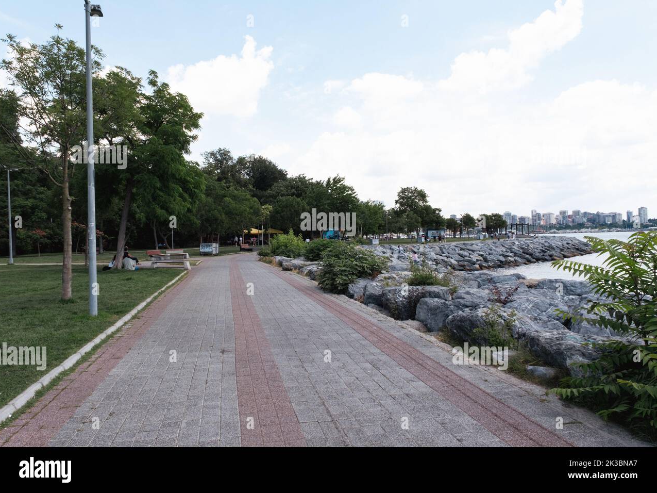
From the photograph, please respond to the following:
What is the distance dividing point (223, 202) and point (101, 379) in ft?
151

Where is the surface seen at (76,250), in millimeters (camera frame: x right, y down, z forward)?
(-31670, 491, 53916)

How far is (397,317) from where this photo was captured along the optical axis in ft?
32.0

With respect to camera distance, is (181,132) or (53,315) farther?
(181,132)

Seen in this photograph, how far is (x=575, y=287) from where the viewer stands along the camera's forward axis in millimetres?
14302

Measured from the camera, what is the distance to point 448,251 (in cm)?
4451

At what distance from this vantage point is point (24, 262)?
32078 mm

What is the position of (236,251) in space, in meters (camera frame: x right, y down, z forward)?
(-11.18, 0.60, 52.09)

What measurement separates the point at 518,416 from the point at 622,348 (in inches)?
49.4

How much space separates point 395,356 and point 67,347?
192 inches

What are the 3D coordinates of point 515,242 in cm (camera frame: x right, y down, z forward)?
(2734, -63, 6289)

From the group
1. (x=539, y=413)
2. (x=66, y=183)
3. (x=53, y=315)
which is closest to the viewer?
(x=539, y=413)

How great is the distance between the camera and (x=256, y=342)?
23.5 ft

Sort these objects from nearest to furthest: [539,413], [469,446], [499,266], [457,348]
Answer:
[469,446], [539,413], [457,348], [499,266]

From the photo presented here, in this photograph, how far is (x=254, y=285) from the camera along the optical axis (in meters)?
15.3

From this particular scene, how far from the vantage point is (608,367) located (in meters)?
4.09

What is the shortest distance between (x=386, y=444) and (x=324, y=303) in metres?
7.82

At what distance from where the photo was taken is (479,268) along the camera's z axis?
36.8m

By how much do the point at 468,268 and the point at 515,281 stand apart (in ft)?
64.6

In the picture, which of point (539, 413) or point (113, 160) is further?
point (113, 160)

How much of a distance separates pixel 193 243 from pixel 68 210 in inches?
2357

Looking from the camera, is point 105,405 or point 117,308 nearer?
point 105,405

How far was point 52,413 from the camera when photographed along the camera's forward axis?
13.8ft
